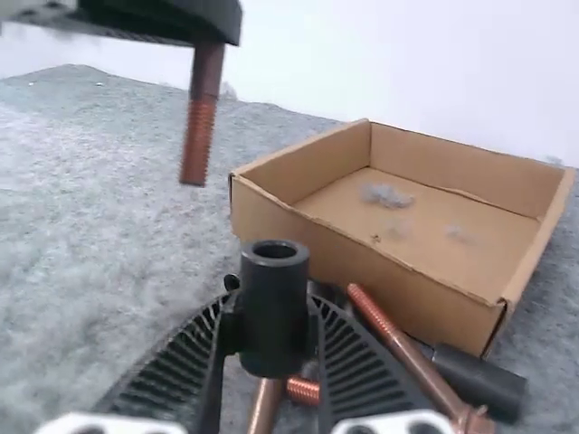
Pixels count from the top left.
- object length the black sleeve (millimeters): 37
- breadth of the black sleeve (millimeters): 20
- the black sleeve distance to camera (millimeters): 103
